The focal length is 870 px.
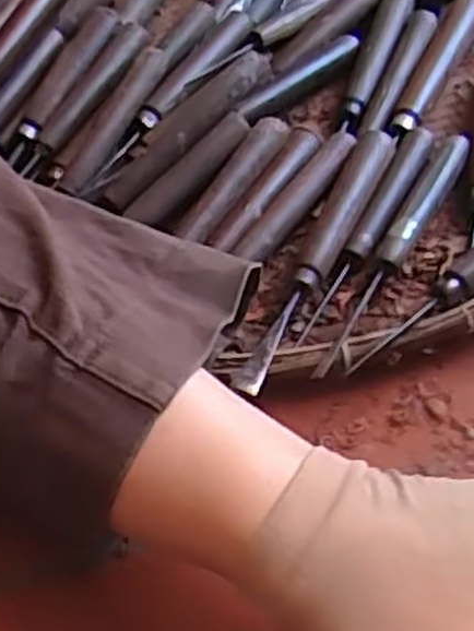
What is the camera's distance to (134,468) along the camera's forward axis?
336 mm

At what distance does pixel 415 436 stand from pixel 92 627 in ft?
0.607

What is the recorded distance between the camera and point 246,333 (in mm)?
467

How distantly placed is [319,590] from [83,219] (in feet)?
0.801

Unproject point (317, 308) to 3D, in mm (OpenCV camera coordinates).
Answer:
(44, -3, 476)

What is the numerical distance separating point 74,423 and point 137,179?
202 mm

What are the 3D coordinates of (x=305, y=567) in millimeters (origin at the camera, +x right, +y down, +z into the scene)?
(24, 89, 298)

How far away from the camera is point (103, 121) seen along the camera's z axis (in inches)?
21.27

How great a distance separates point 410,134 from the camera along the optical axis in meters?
0.530

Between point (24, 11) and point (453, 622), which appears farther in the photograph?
point (24, 11)

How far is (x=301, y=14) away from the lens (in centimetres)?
59.7

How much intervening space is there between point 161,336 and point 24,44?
0.956 ft

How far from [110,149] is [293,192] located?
0.112 metres

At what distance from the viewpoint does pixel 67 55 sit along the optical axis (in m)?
0.586

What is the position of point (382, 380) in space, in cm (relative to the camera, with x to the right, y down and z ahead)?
(7.6, 3.5, 45.1)

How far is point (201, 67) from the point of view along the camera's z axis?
1.804 ft

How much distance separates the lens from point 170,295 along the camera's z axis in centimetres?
40.8

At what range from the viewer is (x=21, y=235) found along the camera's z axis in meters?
0.382

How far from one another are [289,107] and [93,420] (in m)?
0.302
